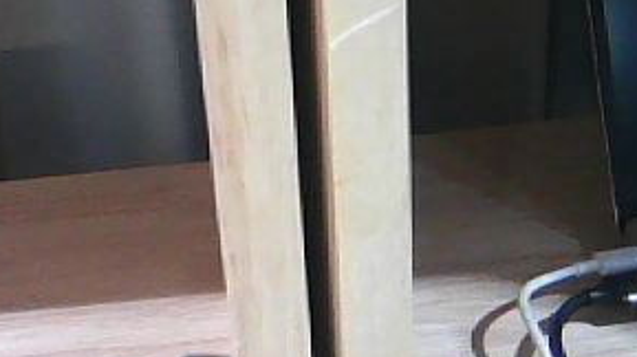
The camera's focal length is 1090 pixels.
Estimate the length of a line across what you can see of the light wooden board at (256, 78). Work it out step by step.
Actual span: about 1.8 cm
Opposite edges: (204, 83), (289, 75)
Span in the image = sqrt((289 - 204)^2 + (83 - 75)^2) = 85 px
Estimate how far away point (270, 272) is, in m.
0.240
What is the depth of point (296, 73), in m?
0.245
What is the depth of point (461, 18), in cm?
59.8
